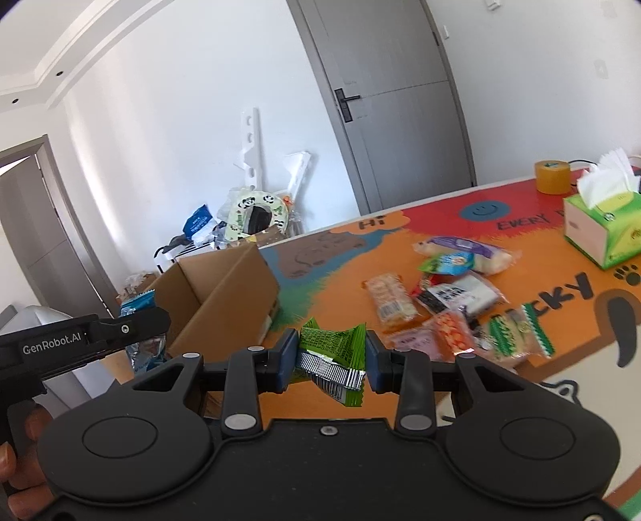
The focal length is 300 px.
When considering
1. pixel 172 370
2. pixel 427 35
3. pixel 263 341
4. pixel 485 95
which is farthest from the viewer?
pixel 427 35

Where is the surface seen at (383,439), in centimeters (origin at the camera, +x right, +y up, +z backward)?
(1.1, -3.5, -5.2)

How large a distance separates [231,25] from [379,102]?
1166 mm

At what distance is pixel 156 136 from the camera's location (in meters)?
1.844

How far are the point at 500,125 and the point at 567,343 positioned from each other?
1460 mm

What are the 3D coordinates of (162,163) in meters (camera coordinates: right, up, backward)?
(-1.276, 0.772, -1.946)

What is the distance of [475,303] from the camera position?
0.263m

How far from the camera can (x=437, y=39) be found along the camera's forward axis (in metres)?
1.448

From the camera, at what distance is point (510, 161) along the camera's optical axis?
1273mm

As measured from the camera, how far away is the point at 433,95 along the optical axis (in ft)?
5.421

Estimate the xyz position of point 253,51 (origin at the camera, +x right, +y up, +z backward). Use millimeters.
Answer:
(-495, 1404, -1566)

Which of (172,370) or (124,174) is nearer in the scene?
(172,370)

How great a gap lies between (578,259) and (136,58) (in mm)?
2691

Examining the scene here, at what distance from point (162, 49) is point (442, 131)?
2.111 meters

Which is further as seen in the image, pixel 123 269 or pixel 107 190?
pixel 123 269

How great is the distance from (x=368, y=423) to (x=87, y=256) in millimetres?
3044

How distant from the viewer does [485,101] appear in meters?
1.289

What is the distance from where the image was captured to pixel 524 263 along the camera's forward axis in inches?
12.47

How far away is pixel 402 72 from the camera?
5.252 ft

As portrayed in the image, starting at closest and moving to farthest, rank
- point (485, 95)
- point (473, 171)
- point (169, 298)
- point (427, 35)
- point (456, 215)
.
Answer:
point (169, 298) → point (456, 215) → point (485, 95) → point (427, 35) → point (473, 171)

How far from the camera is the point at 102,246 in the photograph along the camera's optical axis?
2244 millimetres

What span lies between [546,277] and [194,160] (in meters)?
2.201

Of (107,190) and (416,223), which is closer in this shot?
(416,223)
